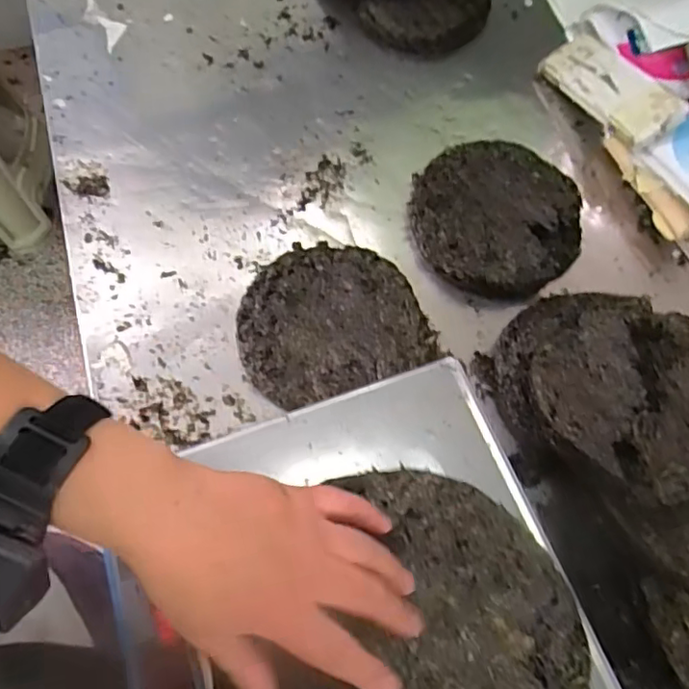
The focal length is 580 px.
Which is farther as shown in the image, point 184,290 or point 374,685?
point 184,290

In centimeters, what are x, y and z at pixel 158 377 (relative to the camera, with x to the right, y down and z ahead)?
(-19.4, 3.5, 60.8)

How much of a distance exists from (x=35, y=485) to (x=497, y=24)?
33.86 inches

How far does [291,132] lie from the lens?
744 millimetres

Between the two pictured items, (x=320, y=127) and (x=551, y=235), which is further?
(x=320, y=127)

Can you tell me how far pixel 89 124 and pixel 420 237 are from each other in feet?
1.50

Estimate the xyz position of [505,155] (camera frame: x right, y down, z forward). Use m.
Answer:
(0.196, -0.230, 0.709)

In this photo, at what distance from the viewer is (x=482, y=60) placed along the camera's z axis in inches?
32.29

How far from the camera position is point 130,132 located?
77.0 cm

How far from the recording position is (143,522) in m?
0.28

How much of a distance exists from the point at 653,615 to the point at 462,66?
70.4 cm

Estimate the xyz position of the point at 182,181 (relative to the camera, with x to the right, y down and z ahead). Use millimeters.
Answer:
(-205, -206, 737)

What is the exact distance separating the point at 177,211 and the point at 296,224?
146 millimetres

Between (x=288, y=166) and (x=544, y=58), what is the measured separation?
386mm

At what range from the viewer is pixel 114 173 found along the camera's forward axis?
727 millimetres

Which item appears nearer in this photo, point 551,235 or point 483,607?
point 483,607

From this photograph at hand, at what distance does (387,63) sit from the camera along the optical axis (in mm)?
805

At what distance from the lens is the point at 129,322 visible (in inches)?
24.92

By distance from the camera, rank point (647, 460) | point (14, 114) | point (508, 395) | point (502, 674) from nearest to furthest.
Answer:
point (502, 674)
point (647, 460)
point (508, 395)
point (14, 114)

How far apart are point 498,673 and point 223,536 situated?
174 millimetres

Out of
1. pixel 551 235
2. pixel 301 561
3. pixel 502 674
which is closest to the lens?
pixel 301 561

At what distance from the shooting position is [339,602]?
29.1 centimetres

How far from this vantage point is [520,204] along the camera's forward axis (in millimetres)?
680
